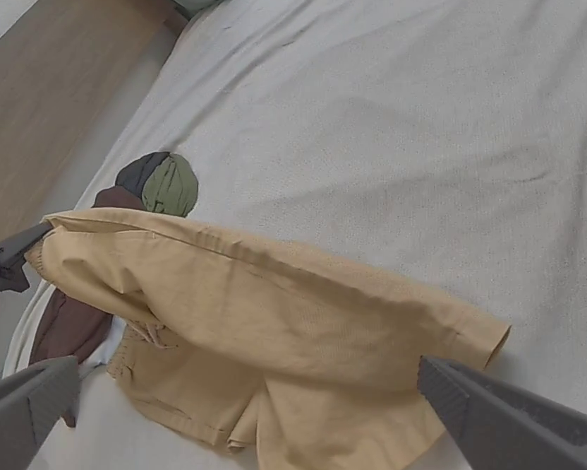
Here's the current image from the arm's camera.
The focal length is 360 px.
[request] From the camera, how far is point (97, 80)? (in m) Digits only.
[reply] 1.014
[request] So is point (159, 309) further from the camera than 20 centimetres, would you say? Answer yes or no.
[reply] yes
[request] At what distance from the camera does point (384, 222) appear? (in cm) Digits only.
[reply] 33.7
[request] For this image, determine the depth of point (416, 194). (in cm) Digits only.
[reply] 32.9
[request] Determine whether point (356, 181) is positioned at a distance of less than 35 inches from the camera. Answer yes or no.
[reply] yes
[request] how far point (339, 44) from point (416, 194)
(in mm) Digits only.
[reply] 331
